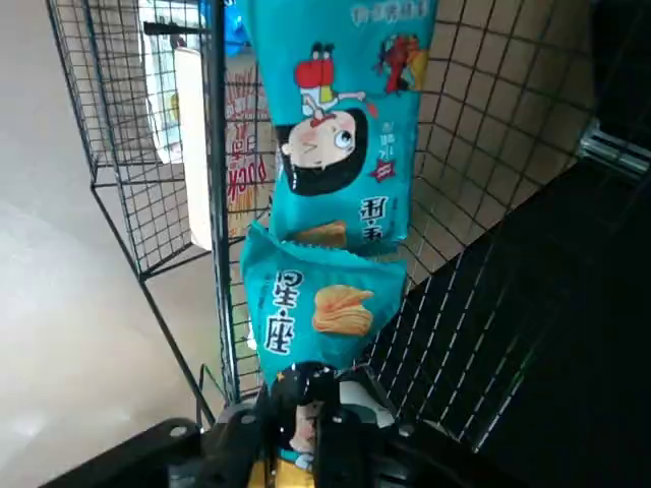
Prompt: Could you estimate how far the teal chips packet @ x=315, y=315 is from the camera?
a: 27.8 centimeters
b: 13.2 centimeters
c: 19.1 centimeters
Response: b

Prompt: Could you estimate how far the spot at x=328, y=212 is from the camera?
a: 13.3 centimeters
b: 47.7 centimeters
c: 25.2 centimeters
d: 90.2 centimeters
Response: a

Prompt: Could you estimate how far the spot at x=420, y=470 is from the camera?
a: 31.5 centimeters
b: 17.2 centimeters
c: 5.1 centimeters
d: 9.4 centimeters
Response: d

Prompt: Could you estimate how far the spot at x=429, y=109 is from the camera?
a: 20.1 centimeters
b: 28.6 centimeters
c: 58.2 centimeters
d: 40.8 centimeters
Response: c

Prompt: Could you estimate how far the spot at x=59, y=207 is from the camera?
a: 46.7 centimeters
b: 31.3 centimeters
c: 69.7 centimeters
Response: a

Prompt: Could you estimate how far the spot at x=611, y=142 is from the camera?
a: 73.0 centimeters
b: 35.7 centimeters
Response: a

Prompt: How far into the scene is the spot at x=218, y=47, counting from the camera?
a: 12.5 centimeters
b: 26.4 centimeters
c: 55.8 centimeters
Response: a

